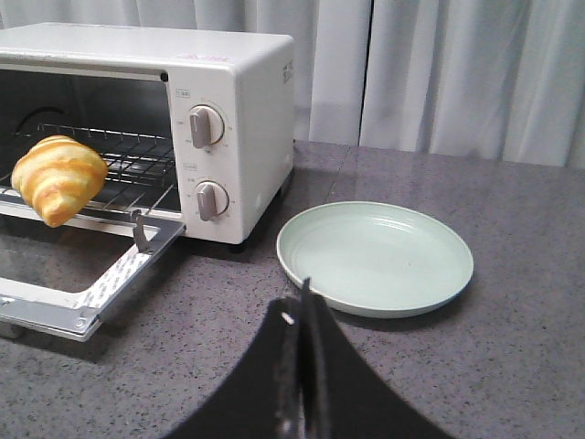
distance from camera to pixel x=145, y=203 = 54.3 cm
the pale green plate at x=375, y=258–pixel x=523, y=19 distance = 45.4 cm
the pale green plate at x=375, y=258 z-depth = 48.3 cm
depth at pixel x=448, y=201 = 61.8 cm
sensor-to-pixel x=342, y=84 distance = 76.5 cm
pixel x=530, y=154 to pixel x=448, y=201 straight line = 22.9 cm
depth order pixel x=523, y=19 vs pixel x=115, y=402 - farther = pixel x=523, y=19
